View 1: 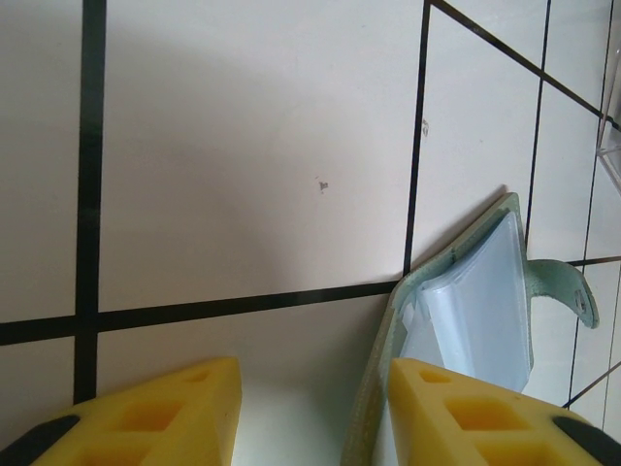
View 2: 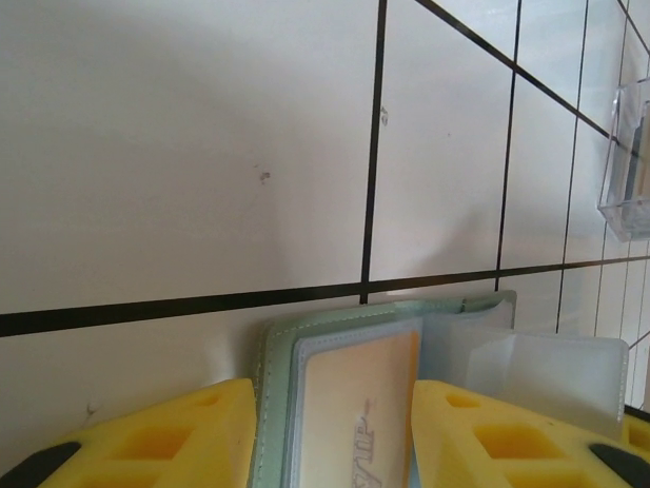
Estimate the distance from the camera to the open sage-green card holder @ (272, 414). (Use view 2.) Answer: 4.1 in
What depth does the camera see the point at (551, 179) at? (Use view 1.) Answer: 8.3 in
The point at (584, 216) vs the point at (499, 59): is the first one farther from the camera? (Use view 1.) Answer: yes
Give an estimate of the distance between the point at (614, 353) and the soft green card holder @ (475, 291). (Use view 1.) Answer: 11.1 in
